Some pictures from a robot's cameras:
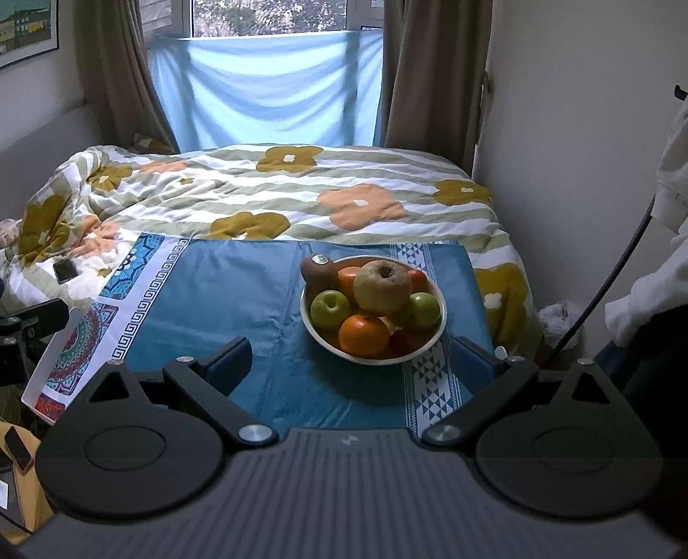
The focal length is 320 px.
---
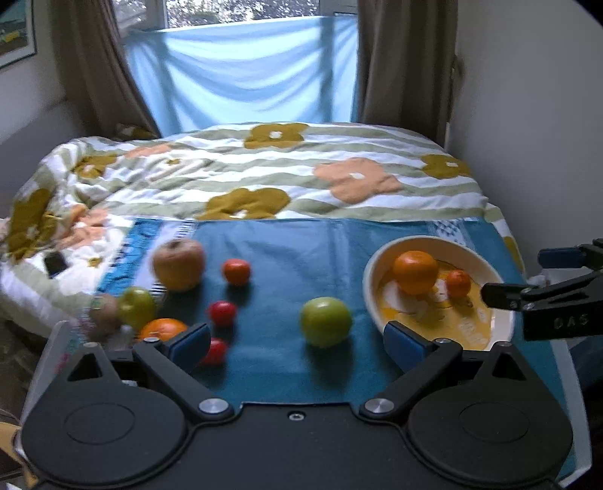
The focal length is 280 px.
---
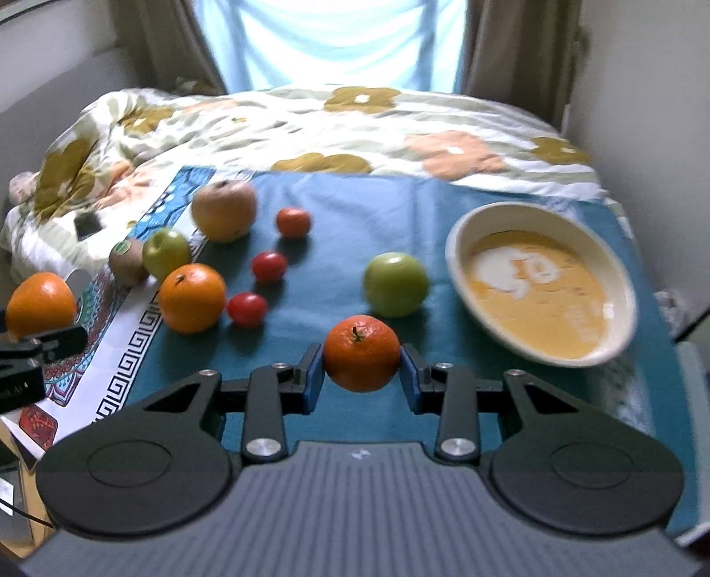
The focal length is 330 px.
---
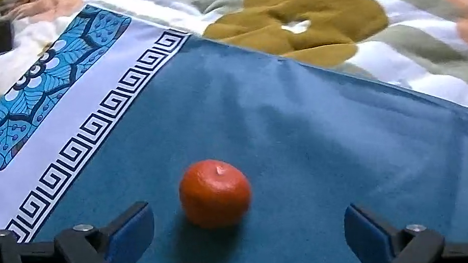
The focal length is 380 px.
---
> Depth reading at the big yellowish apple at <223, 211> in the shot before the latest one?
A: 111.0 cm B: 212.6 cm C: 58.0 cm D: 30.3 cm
D
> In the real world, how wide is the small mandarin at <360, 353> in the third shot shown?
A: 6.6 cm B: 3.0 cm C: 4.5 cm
B
